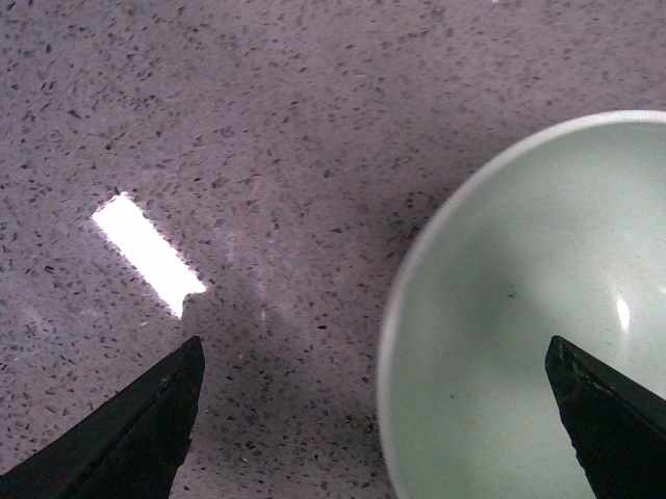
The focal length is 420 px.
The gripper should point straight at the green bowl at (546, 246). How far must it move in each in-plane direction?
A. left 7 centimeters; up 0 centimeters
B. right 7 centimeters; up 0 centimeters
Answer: B
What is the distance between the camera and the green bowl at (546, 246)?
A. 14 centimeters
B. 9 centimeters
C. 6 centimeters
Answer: A
